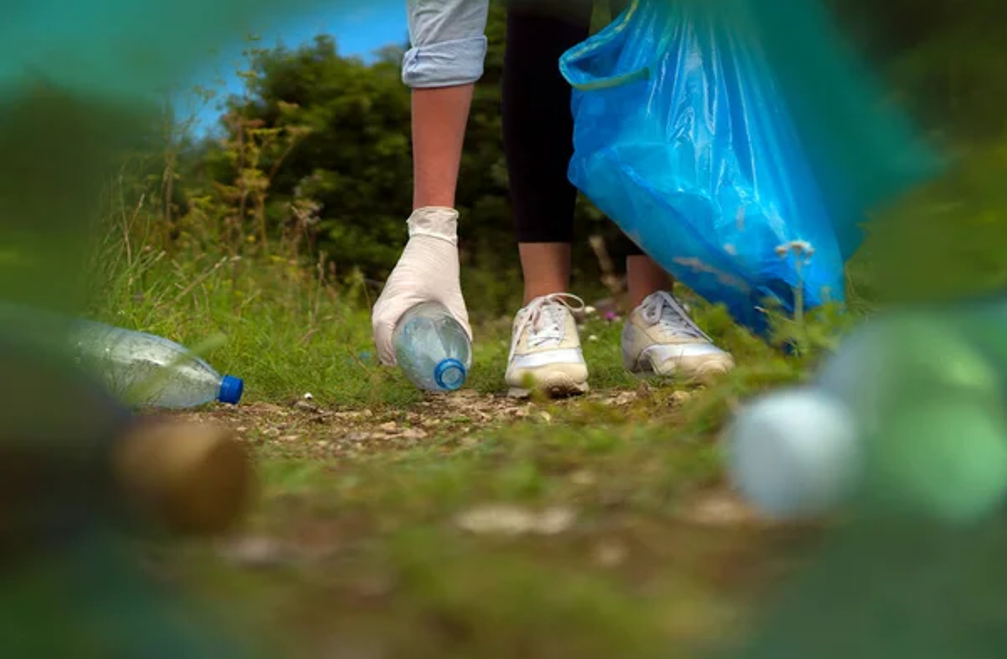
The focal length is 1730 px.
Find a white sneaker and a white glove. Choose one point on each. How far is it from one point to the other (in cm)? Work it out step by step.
White sneaker: pixel (670, 342), depth: about 200.8 cm
White glove: pixel (422, 277), depth: about 191.8 cm
Offset across the image: about 29.4 cm
Depth offset = 200.8 - 191.8 = 9.0 cm
Straight-line distance = sqrt(offset across the image^2 + depth offset^2) = sqrt(29.4^2 + 9.0^2) = 30.7 cm
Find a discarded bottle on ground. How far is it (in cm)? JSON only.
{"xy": [150, 369], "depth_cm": 186.0}
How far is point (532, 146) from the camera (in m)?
2.085
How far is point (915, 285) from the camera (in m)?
1.144
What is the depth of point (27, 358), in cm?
111.4
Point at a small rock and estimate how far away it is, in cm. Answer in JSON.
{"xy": [516, 520], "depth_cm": 115.4}
